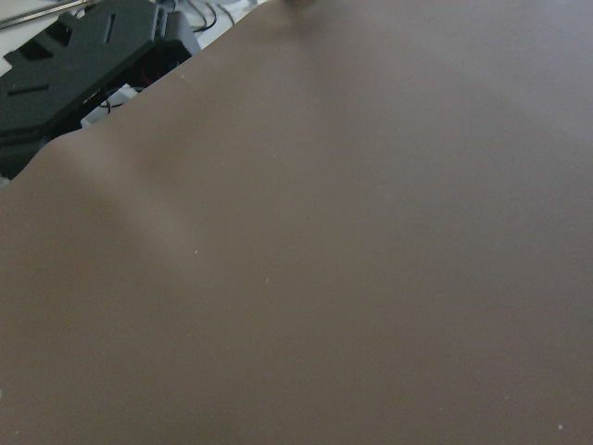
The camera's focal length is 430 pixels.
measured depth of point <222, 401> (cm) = 30.8
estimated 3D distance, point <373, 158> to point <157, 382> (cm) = 25.3
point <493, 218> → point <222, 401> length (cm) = 24.7
